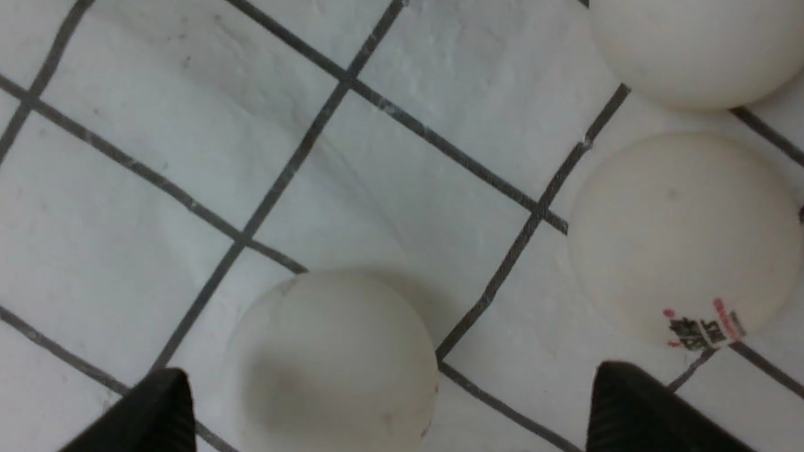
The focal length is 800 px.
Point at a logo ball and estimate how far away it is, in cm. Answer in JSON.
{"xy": [684, 236], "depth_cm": 13.3}
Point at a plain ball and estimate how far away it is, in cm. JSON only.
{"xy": [332, 378], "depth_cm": 14.4}
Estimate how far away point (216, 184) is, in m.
0.161
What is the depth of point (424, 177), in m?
0.164
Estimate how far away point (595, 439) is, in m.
0.115
